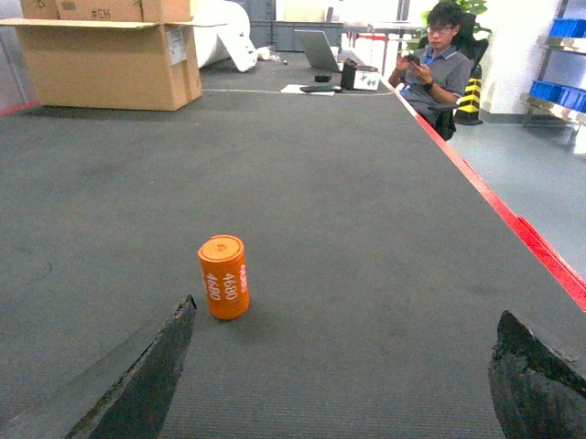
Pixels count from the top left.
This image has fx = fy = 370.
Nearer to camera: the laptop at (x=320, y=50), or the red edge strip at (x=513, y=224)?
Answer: red edge strip
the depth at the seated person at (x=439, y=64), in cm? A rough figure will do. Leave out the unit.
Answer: 229
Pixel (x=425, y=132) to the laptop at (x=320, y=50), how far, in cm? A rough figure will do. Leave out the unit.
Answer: 114
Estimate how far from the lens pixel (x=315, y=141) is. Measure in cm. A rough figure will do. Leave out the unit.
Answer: 95
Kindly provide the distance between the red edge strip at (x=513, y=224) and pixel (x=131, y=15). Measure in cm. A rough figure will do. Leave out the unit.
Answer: 114
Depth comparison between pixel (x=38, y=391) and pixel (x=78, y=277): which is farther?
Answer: pixel (x=78, y=277)
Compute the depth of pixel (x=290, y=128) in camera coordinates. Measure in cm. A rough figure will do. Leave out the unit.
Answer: 104
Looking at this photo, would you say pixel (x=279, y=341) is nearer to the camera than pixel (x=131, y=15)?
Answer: Yes
